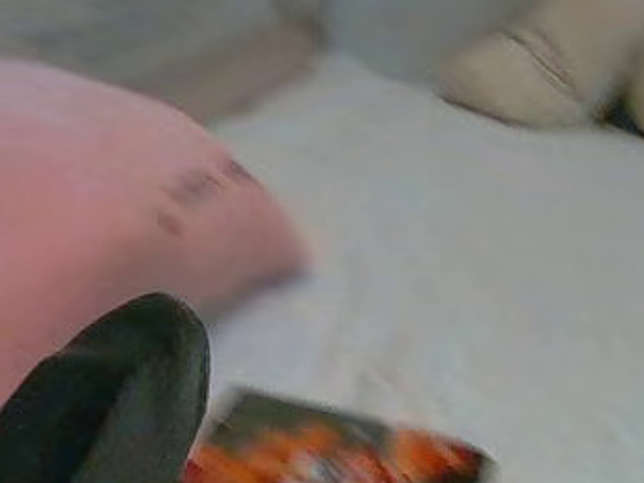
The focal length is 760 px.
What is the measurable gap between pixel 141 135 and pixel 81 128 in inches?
1.50

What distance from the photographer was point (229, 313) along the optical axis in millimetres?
538

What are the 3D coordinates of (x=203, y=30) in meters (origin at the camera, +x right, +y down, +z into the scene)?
(-0.143, -0.255, 0.958)

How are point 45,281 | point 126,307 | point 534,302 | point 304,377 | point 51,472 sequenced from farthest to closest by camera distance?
point 534,302 > point 304,377 > point 45,281 > point 126,307 > point 51,472

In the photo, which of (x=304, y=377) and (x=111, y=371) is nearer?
(x=111, y=371)

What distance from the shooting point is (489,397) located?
481 millimetres

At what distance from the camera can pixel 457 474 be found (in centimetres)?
38.1

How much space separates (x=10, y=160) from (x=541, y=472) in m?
0.33

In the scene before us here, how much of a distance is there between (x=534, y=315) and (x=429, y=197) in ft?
0.79

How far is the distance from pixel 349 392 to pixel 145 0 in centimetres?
54.7

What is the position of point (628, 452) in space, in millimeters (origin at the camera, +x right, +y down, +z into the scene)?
(186, 129, 444)

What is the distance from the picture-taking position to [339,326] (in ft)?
1.78

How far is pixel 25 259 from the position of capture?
0.35 meters

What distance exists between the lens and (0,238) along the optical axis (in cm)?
35.2

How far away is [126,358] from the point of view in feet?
0.27

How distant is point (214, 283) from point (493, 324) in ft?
0.71

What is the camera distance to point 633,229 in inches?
31.17

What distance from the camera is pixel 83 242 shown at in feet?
1.25

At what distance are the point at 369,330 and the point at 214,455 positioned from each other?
0.623 feet

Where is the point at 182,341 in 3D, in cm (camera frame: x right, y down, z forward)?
(-1.7, 1.3, 9.8)

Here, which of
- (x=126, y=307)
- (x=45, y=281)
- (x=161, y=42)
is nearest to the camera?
(x=126, y=307)

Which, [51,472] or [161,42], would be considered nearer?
[51,472]

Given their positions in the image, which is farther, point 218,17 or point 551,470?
point 218,17
